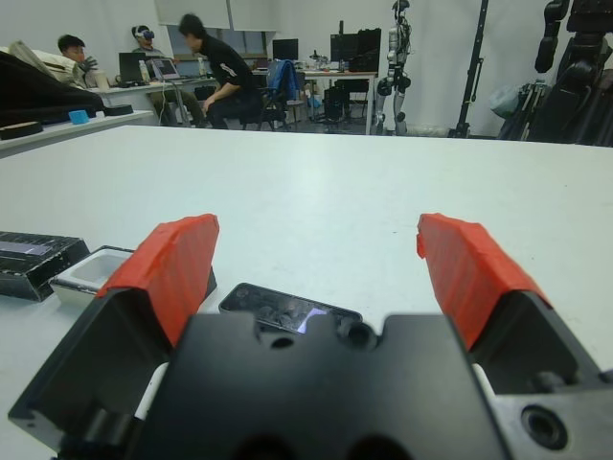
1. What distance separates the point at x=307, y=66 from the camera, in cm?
327.0 centimeters
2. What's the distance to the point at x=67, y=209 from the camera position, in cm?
35.5 centimeters
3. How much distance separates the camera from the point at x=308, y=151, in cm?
54.5 centimeters
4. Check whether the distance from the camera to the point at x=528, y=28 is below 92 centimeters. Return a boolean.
false
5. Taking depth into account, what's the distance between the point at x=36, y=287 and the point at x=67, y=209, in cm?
19.6 centimeters
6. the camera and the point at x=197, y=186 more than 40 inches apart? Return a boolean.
false
